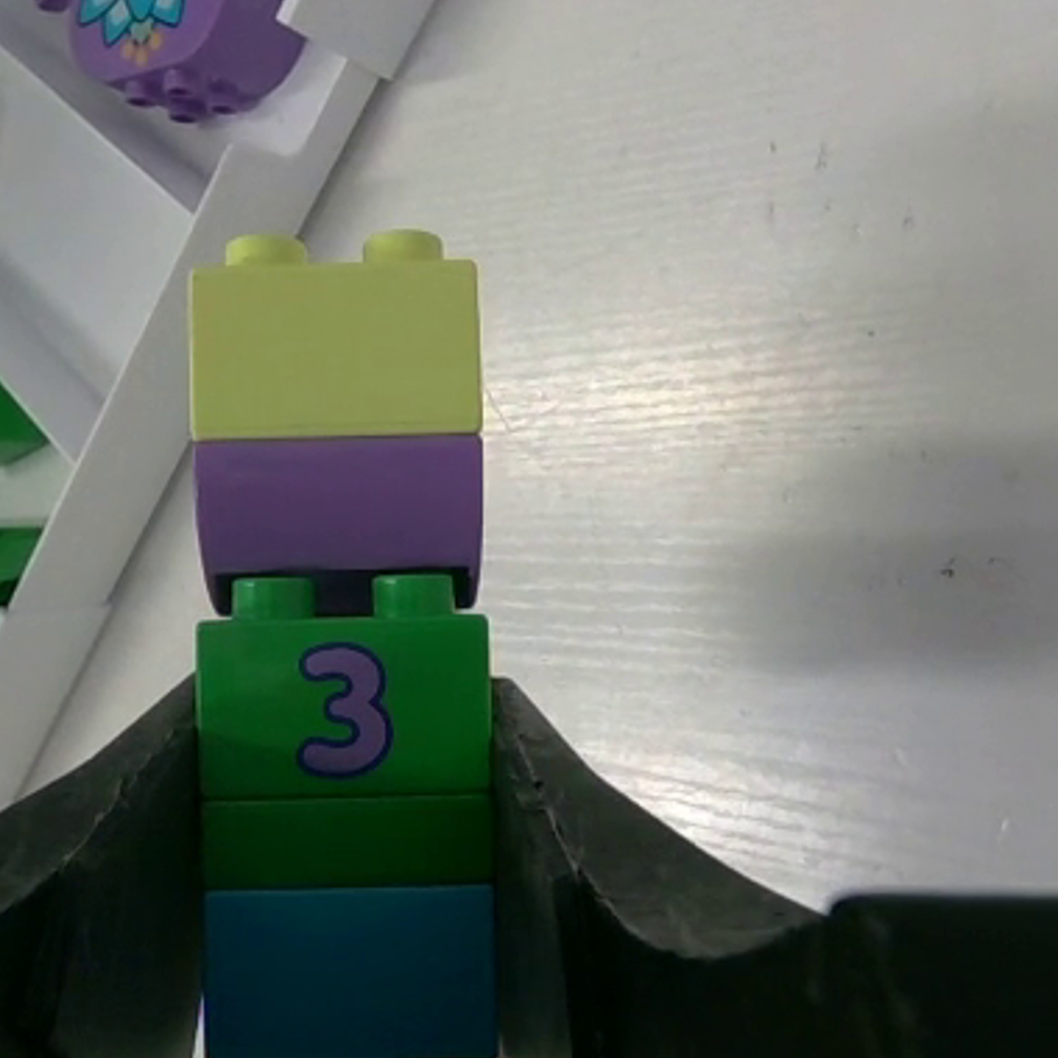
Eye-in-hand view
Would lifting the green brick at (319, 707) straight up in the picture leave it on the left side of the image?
Yes
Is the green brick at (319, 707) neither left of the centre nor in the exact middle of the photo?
No
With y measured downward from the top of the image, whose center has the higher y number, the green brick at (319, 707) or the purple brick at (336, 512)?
The green brick
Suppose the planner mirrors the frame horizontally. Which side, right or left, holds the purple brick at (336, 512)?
Right
